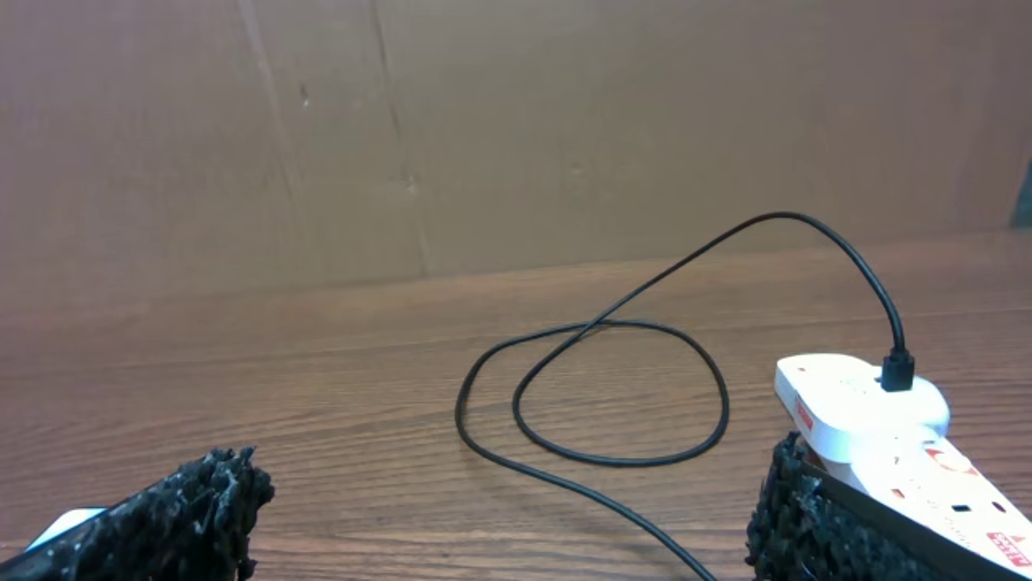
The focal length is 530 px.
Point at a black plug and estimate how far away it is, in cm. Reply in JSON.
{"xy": [897, 365], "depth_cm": 27.6}
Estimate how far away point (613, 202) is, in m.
0.593
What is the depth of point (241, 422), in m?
0.430
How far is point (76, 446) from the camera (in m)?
0.427
